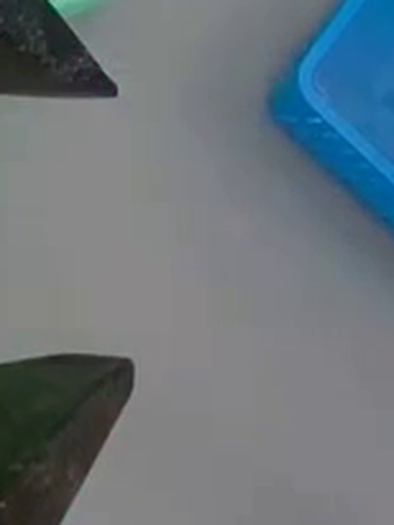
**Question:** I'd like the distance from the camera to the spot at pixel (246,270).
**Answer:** roughly 27.5cm

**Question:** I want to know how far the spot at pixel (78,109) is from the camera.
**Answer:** roughly 25.3cm

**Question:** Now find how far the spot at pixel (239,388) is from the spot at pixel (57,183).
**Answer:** roughly 8.9cm

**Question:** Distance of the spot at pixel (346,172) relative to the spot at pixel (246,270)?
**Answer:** roughly 4.6cm

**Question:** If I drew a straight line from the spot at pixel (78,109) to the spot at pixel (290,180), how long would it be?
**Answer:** roughly 7.5cm

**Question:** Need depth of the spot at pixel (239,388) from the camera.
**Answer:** roughly 27.7cm

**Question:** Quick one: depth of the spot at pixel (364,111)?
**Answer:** roughly 28.5cm

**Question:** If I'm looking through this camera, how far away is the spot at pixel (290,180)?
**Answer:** roughly 27.9cm

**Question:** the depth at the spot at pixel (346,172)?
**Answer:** roughly 26.3cm

